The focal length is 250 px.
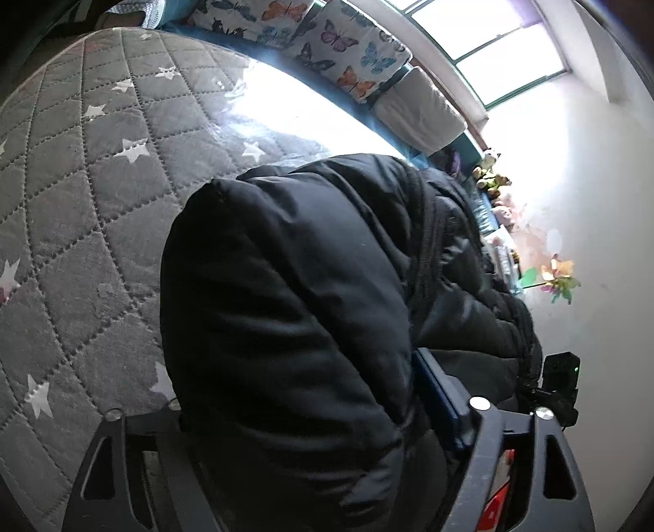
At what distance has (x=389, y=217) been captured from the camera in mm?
129

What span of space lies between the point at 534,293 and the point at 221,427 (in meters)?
2.186

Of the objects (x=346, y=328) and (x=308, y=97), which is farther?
(x=308, y=97)

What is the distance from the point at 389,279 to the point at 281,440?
0.244 feet

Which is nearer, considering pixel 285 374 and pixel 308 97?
pixel 285 374

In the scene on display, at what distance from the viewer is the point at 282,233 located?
7.8 cm

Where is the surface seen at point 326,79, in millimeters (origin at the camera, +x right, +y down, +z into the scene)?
(3, -1204, 1134)

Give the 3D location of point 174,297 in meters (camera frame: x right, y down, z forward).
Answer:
(-0.053, 0.005, 0.077)

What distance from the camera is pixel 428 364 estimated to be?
3.63 inches

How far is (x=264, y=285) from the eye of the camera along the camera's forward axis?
7.3 centimetres

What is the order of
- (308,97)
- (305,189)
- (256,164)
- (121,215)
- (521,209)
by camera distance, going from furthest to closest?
(521,209)
(308,97)
(256,164)
(121,215)
(305,189)

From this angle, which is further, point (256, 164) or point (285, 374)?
point (256, 164)

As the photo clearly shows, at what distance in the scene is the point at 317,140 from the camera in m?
0.276

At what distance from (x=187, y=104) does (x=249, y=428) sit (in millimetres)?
266

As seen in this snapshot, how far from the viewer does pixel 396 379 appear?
86 millimetres

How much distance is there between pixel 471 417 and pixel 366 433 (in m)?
0.035

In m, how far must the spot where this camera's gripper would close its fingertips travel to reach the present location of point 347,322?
0.053

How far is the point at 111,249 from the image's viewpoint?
0.374 ft

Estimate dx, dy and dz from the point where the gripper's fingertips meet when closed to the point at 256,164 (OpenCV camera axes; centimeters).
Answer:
(-6.3, -14.2, 7.4)

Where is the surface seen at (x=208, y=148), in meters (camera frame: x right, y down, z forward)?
(-0.101, -0.115, 0.177)

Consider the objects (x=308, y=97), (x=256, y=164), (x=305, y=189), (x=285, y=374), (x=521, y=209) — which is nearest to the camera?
(x=285, y=374)

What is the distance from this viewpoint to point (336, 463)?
65 millimetres

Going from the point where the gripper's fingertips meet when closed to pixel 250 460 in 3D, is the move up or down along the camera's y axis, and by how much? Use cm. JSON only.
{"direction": "down", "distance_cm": 1.9}

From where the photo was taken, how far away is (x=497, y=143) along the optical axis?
1947mm

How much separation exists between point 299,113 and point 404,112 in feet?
5.152

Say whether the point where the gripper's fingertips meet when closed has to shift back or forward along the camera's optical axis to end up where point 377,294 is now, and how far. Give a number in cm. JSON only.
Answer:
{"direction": "back", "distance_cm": 3.6}

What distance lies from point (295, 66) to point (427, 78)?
2.983 feet
